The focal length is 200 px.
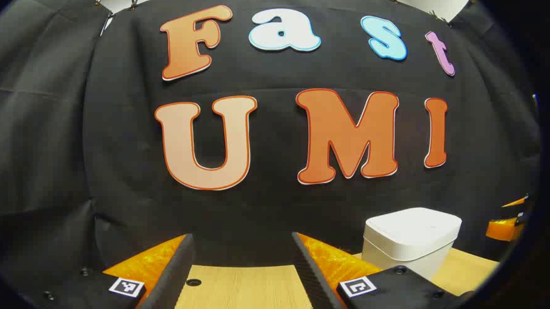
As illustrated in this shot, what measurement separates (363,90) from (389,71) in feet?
0.47

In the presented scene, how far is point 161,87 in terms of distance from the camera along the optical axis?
56.5 cm

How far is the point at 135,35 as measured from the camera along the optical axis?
52.1 centimetres

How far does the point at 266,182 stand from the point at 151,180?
400 millimetres

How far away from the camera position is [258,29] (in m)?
0.56

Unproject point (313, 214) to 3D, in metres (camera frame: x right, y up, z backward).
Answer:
(0.138, -0.231, -0.651)

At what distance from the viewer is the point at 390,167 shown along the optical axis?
0.61 metres

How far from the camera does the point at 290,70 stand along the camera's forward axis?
578mm

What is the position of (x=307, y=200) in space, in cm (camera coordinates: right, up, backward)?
(11.3, -17.3, -64.3)

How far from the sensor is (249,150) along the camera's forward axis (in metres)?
0.61

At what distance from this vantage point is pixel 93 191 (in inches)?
17.76

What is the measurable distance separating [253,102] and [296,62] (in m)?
0.21

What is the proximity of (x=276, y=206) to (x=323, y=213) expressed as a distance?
169 millimetres

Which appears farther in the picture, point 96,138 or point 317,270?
point 96,138

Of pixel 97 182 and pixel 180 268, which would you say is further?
pixel 97 182

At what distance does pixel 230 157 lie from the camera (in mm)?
605

